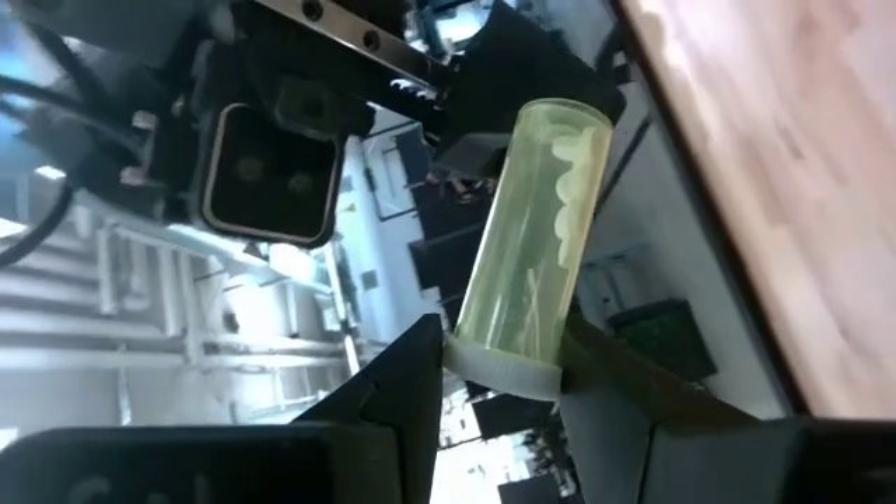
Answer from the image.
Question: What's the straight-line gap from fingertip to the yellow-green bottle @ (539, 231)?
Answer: 2.9 centimetres

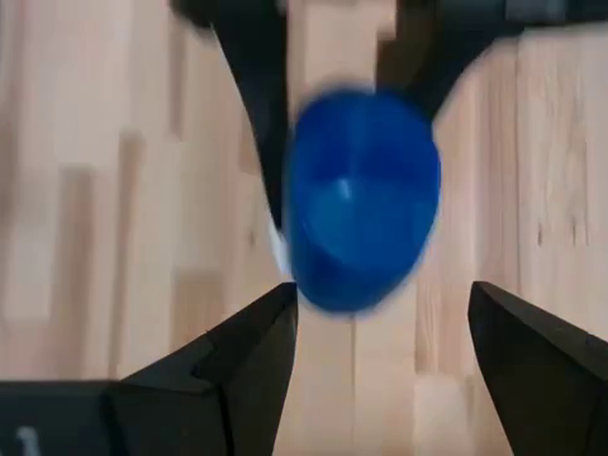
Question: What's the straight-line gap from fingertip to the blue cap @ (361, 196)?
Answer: 2.9 centimetres

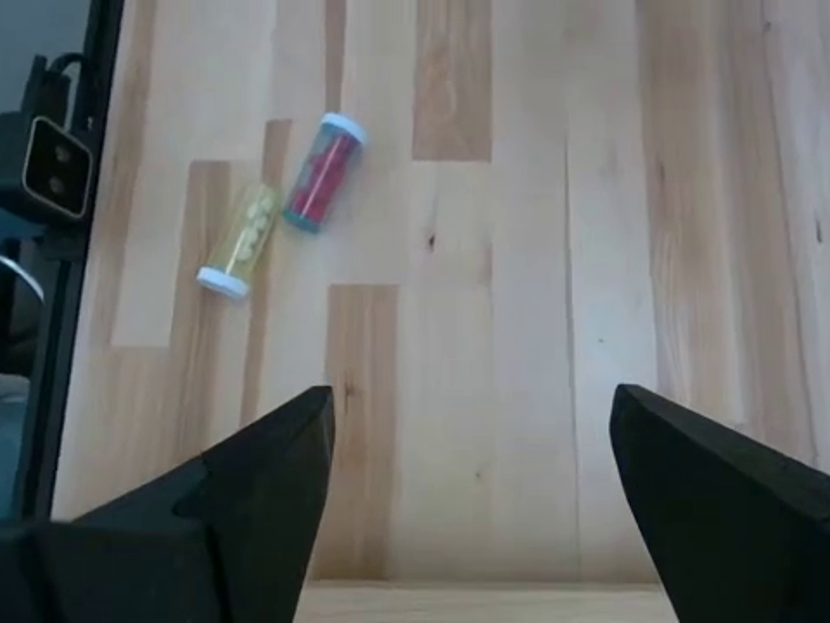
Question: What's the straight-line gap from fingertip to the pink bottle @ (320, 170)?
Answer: 23.2 centimetres

